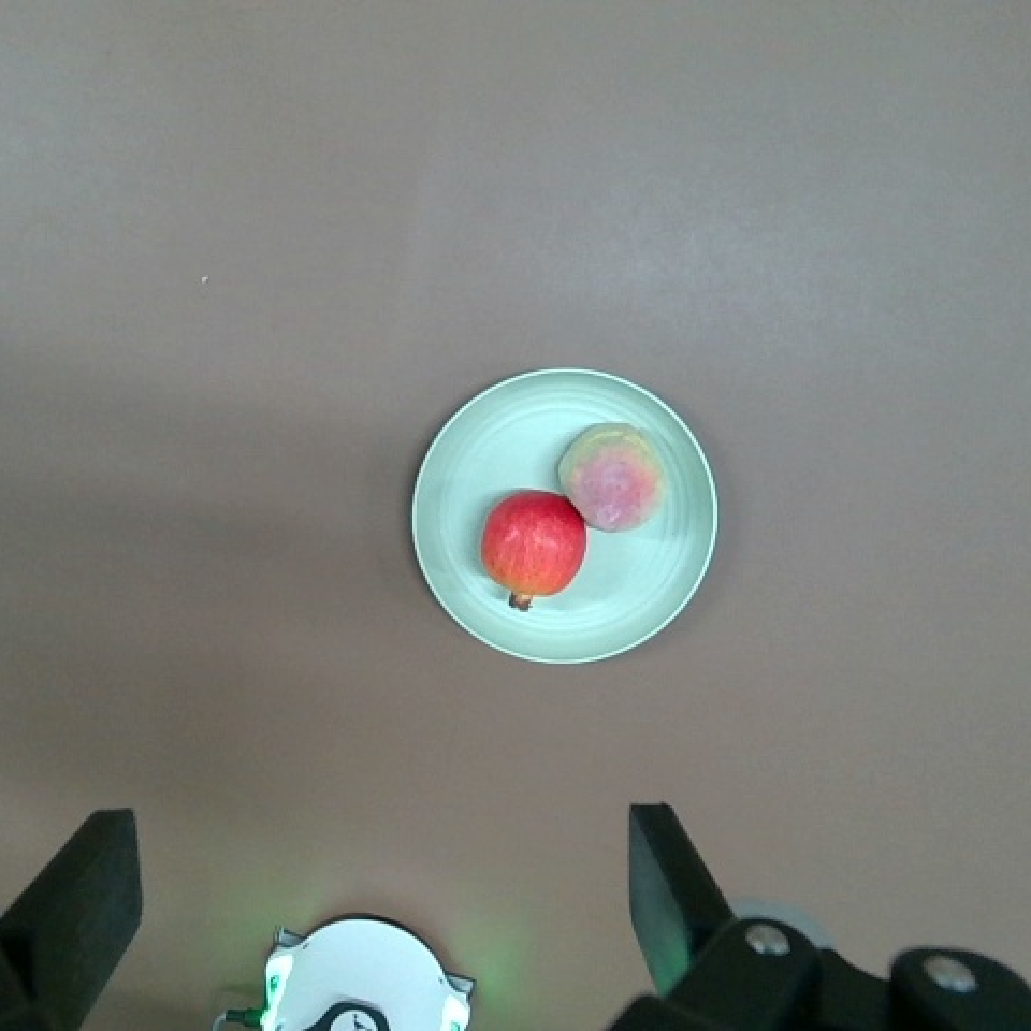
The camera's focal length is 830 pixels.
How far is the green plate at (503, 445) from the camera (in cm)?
62.5
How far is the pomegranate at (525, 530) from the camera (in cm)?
59.2
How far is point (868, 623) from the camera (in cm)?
63.8
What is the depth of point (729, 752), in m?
0.673
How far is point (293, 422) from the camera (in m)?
0.657
